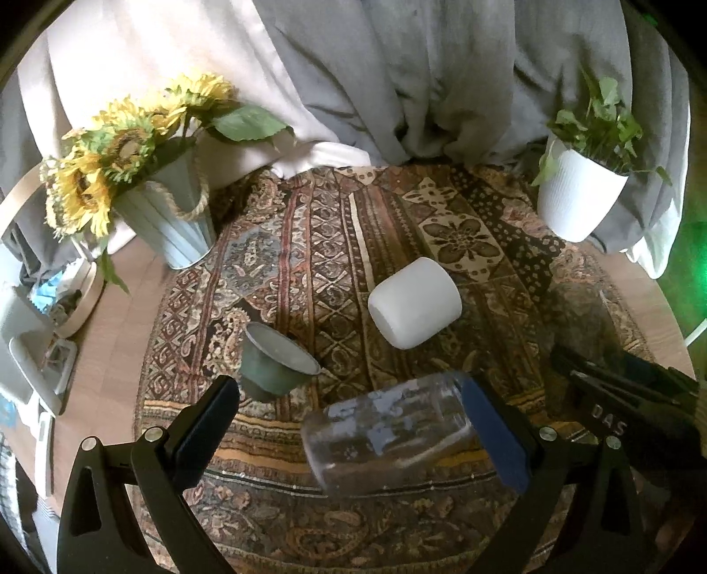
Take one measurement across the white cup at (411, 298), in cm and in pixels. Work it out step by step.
Real size ≈ 6.5 cm
Endpoints: (394, 273), (435, 334)
Size in pixels = √((435 - 394)² + (334 - 273)²) = 73 px
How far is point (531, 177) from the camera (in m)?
0.366
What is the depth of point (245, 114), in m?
0.272
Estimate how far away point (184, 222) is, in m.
0.303
